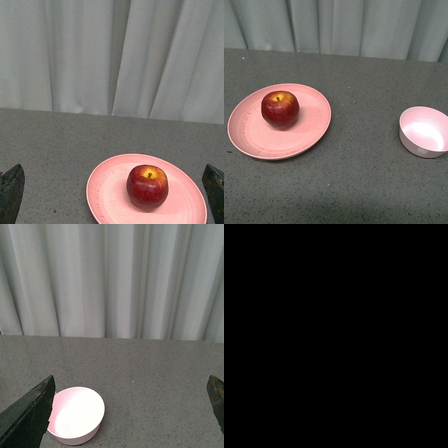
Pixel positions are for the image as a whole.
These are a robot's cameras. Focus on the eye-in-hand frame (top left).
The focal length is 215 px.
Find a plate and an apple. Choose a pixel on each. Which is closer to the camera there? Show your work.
Plate: at (108, 198), depth ≈ 42.5 cm
Apple: at (147, 186), depth ≈ 37.2 cm
Depths: 37.2 < 42.5
Closer to the camera: apple
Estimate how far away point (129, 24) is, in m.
0.559
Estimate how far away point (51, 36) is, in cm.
61.5
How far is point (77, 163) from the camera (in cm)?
52.0
